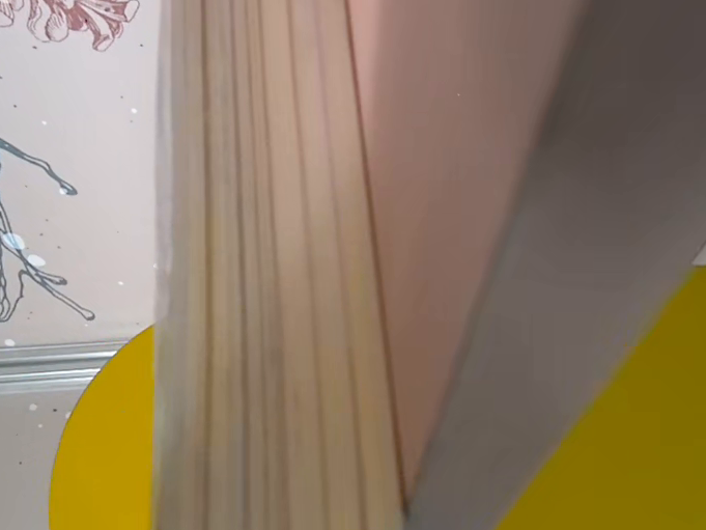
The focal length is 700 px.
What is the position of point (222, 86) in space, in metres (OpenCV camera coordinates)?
(-0.019, -0.023, 0.104)

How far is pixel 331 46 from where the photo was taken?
0.110 metres

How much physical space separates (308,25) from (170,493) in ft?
0.227

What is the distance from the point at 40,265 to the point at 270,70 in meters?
0.647

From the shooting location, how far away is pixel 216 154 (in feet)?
0.323

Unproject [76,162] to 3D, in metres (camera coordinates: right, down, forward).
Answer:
(-0.230, -0.076, 0.592)

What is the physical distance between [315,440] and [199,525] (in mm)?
15

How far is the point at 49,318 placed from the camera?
0.749m

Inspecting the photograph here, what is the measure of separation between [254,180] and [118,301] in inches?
26.90

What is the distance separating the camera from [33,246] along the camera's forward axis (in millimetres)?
661

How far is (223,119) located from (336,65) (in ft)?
0.061

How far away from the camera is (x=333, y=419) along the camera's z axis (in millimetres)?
78

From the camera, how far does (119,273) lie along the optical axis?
705 millimetres

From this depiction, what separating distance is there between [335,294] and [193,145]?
1.14 inches

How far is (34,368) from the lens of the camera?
782 mm

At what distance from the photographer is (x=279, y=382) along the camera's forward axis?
0.080 meters

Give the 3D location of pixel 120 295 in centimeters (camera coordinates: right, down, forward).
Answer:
(-24.4, 3.2, 72.8)

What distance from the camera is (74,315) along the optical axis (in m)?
0.749
